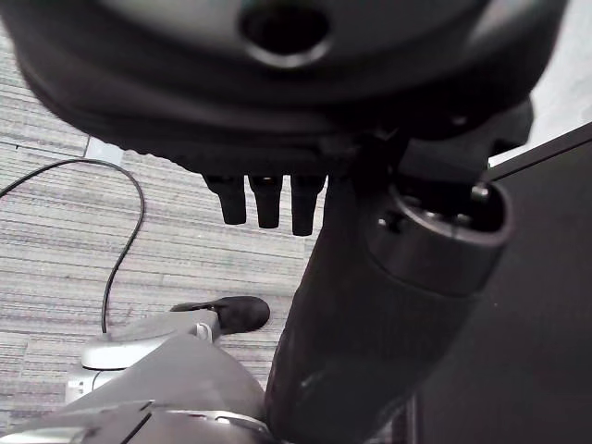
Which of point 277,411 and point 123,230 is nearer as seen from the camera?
point 277,411

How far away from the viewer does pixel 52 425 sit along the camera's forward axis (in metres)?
0.088

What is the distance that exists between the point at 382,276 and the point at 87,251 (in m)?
0.631

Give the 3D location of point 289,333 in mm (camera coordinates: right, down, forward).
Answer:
(-2, 34, 93)

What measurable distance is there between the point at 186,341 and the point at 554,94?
1.020 meters

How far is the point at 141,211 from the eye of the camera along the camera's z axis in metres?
0.574

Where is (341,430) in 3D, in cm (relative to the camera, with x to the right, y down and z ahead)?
(1.5, 6.5, 9.0)

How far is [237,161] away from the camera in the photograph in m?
0.068

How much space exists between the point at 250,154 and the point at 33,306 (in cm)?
64.3

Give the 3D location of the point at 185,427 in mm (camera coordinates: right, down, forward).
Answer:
(-39, 70, 98)

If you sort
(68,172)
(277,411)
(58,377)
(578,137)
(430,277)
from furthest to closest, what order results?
(68,172) > (58,377) > (578,137) > (277,411) > (430,277)

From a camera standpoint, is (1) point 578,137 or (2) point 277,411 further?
(1) point 578,137

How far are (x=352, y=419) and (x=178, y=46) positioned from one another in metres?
0.103

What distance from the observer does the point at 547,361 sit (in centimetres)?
24.4

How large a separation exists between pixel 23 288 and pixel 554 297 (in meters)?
0.758

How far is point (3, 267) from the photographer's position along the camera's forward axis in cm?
48.7

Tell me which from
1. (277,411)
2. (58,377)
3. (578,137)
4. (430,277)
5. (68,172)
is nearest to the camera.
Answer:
(430,277)

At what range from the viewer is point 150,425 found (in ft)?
0.315

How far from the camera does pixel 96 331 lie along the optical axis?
1.675ft

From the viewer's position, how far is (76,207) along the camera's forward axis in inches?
21.28

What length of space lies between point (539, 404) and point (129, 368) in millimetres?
331

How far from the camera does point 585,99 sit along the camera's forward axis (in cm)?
64.9

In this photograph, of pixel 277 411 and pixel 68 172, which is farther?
pixel 68 172
